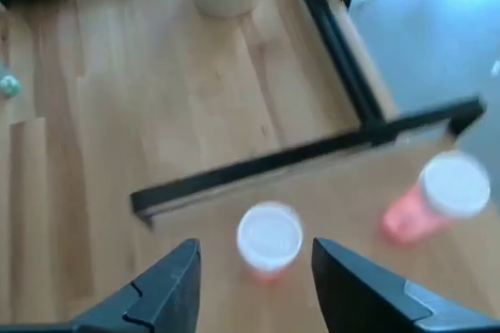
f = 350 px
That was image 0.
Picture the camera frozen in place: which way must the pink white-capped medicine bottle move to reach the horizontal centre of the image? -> Left
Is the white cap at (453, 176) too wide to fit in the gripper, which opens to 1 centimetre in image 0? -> Yes
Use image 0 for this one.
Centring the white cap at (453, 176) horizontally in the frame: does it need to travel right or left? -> Left
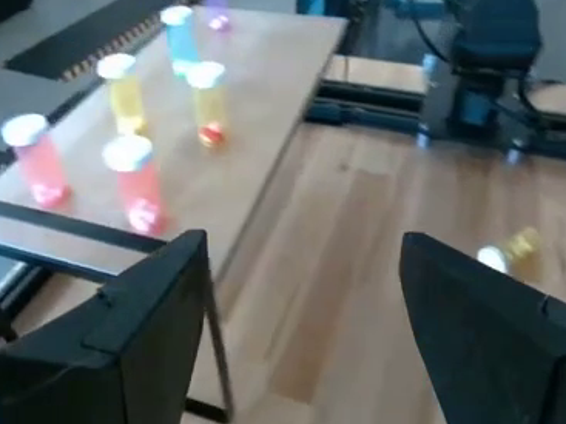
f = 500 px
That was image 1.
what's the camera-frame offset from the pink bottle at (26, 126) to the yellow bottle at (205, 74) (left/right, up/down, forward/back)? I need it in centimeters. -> Right by 10.8 centimetres; up by 4.1 centimetres; forward by 4.4 centimetres
